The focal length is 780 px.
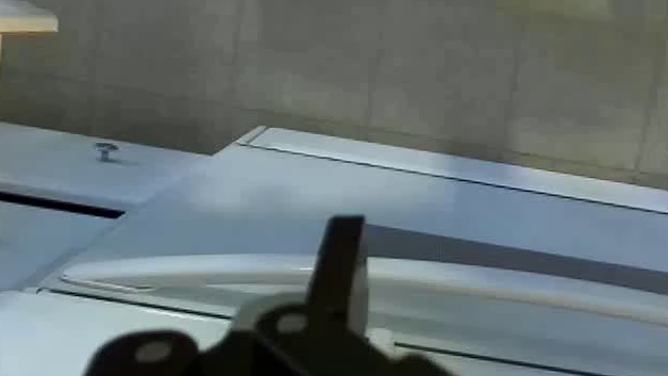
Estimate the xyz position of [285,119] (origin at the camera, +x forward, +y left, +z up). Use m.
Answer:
(1.294, 0.077, 0.112)

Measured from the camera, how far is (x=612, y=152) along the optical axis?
123.0 cm

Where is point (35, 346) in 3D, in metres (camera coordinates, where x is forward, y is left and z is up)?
(0.456, 0.160, -0.086)

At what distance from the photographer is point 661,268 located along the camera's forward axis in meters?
0.727

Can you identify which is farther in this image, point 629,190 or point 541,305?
point 629,190

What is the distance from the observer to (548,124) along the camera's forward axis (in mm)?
1234

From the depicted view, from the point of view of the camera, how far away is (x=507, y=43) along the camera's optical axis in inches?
47.89

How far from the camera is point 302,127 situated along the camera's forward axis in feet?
4.238

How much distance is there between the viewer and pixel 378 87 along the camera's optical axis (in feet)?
4.140

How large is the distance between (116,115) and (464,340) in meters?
0.951

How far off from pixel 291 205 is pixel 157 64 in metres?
0.614

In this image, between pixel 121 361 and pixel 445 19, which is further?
pixel 445 19

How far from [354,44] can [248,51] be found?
0.567 ft

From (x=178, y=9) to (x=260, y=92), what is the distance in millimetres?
184

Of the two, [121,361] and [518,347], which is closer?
[121,361]

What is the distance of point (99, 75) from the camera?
1.321m

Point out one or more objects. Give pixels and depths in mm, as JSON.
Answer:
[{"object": "fridge", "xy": [438, 186], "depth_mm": 937}]

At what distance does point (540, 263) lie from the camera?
2.305ft
